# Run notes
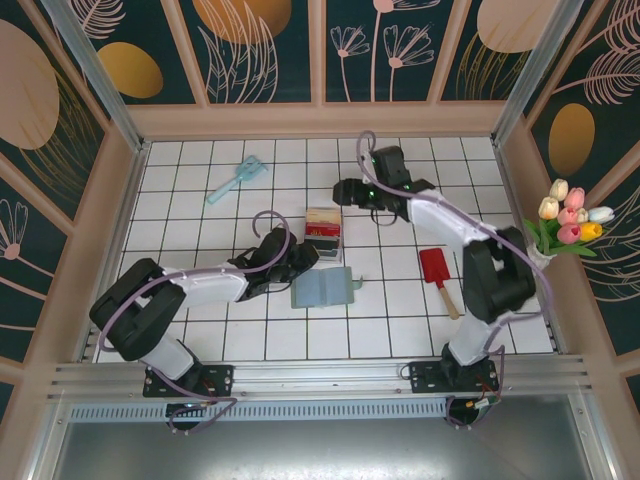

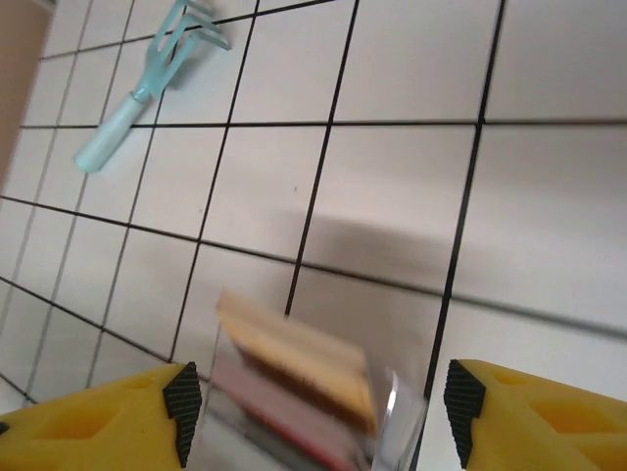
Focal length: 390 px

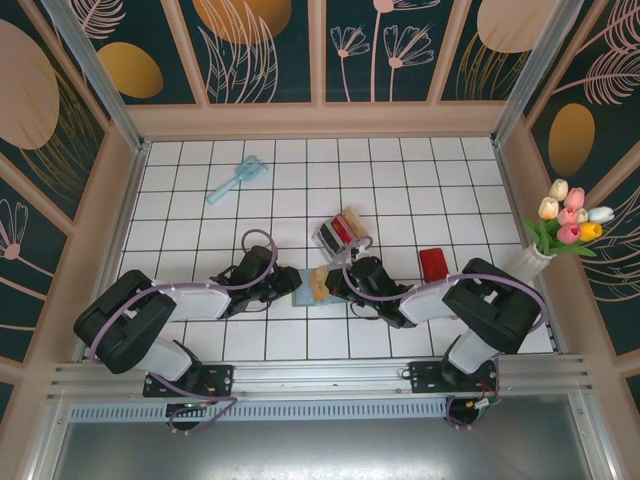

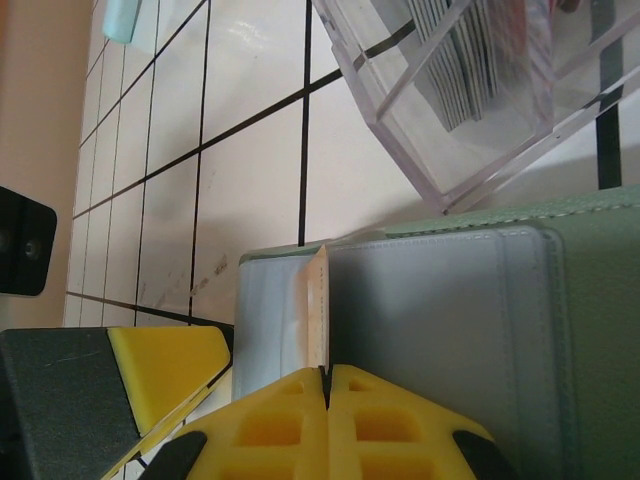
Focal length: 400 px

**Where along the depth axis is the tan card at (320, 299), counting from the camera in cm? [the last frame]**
9.2 centimeters

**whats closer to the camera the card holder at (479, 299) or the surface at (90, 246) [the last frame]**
the card holder at (479, 299)

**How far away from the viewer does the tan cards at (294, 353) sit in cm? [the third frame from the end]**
17.3 centimeters

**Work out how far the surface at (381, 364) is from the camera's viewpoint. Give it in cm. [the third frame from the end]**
22.4 centimeters

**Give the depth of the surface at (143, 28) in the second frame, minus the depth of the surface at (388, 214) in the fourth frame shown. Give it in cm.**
29.5 centimeters

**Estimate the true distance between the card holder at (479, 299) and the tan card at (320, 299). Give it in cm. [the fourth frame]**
3.5 centimeters

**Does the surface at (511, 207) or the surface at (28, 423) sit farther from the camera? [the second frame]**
the surface at (511, 207)

